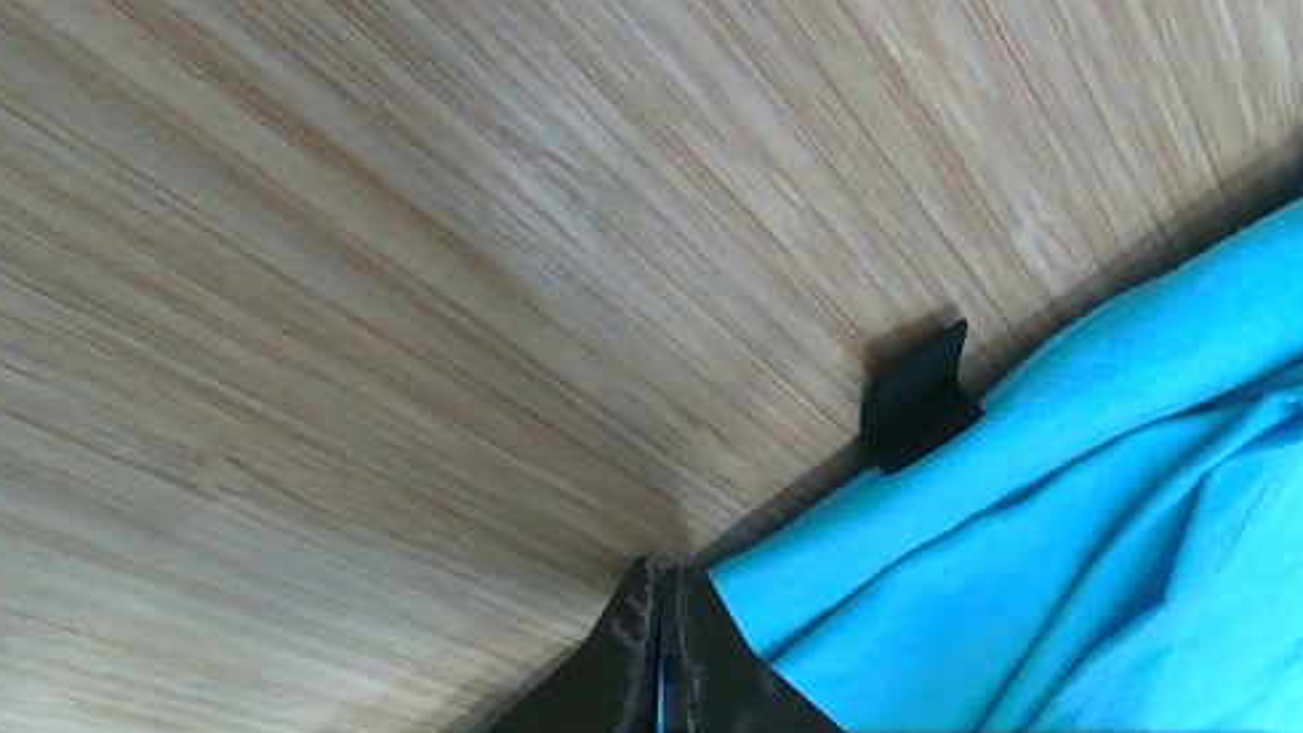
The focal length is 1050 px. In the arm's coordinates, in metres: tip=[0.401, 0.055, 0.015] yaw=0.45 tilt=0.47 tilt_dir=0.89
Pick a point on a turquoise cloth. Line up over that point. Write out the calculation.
Turquoise cloth: pixel (1240, 510)
Where the gripper would land: (661, 570)
Error right in the image ≈ 0.103 m
Error up in the image ≈ -0.013 m (as if seen from straight overhead; perspective puts the point's pixel above the landing spot)
Image right, in the arm's axes = (cos(yaw), sin(yaw)) = (cos(0.45), sin(0.45)) = (0.900, 0.435)
Image up, in the arm's axes = (-sin(yaw), cos(yaw)) = (-0.435, 0.900)
Move = error right × image right + error up × image up = 0.103 × (0.900, 0.435) + (-0.013) × (-0.435, 0.900) = (0.098, 0.033) m
New position = tip + move = (0.401, 0.055) + (0.098, 0.033) = (0.499, 0.088) m
Distance to move = √(0.098² + 0.033²) = 0.103 m
Lined up already (within 0.02 m)? 0.103 ≥ 0.02, so no
